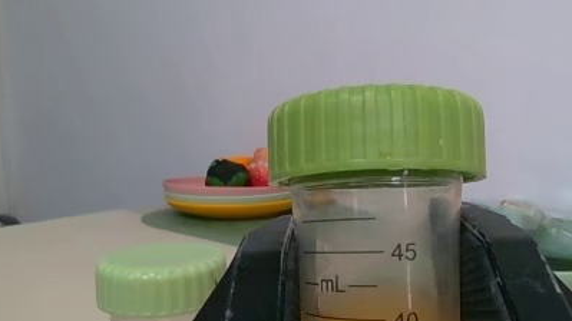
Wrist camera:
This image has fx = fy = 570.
Measure the green cap at (387, 125) for me, longest side. around 3.3 cm
What's the green cap at (387, 125)'s width? around 1.2 cm
depth from camera for the green cap at (387, 125) around 7.9 cm
